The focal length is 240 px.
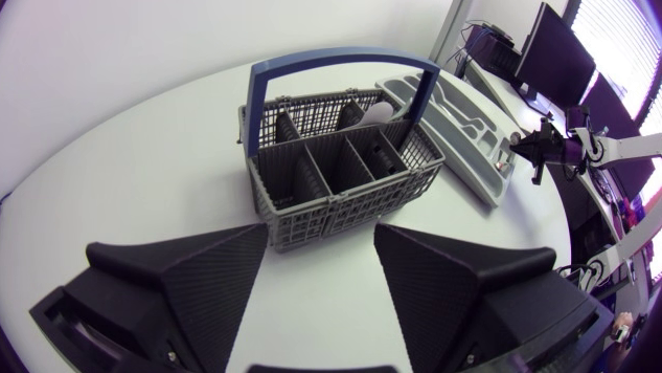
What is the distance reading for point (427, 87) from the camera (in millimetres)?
265

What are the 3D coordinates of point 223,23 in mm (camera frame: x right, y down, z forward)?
(-246, -369, 408)

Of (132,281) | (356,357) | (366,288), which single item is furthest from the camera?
(366,288)

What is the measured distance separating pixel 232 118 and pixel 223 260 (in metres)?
0.397

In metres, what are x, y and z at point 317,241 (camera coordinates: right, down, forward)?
(-0.018, 0.073, 0.308)

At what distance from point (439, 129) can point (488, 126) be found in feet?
0.677

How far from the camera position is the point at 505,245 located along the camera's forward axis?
14.16 inches

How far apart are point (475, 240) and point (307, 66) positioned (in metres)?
0.381

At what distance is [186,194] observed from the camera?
0.302 metres

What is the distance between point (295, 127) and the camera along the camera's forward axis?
268 mm

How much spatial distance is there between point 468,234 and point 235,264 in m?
0.397

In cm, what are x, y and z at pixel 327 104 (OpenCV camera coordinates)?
(-0.4, -11.3, 31.2)

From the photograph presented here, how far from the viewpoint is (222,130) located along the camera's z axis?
1.255 feet

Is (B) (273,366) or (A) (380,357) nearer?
(B) (273,366)

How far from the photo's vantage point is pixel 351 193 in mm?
226

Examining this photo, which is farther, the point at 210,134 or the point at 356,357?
the point at 210,134

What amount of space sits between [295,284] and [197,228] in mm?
149

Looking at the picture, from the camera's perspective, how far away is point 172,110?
1.272 feet

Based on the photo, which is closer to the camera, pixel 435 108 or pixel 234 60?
pixel 435 108

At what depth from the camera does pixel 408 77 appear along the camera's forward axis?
0.524 metres

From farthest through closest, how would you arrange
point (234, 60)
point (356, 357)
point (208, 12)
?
1. point (234, 60)
2. point (208, 12)
3. point (356, 357)

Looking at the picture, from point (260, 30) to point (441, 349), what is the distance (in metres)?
0.657

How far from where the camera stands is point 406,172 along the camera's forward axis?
0.254m
